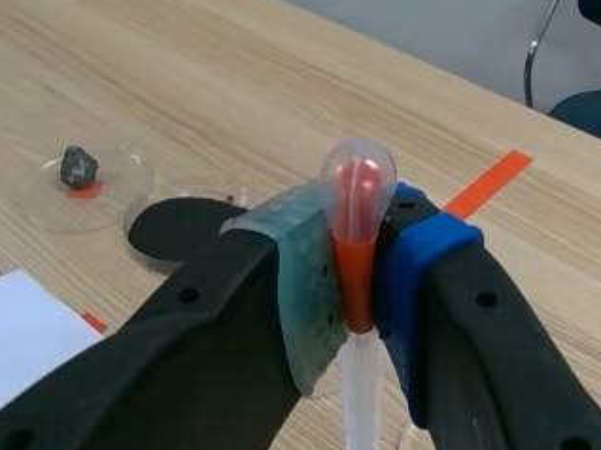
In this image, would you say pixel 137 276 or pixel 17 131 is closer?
pixel 137 276

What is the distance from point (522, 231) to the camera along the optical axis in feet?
1.649

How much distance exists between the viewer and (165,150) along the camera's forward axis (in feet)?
1.917

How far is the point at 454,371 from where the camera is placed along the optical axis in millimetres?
85

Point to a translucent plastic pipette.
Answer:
[360,409]

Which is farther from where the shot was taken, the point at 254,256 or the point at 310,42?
the point at 310,42

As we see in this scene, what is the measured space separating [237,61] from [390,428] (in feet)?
1.287

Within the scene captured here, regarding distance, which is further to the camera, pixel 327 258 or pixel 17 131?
pixel 17 131

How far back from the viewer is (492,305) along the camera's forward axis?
8.6 cm

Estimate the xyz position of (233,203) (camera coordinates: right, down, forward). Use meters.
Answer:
(-0.045, -0.016, 0.538)

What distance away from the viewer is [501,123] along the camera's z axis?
595 mm

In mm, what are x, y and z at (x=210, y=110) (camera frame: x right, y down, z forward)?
(-71, -94, 622)

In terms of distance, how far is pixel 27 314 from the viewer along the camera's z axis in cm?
47.0

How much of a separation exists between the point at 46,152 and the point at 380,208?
524 millimetres

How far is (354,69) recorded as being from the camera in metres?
0.664

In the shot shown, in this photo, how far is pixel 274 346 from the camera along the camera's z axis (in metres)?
0.102

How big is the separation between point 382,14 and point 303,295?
118.3cm

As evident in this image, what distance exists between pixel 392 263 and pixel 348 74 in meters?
0.572
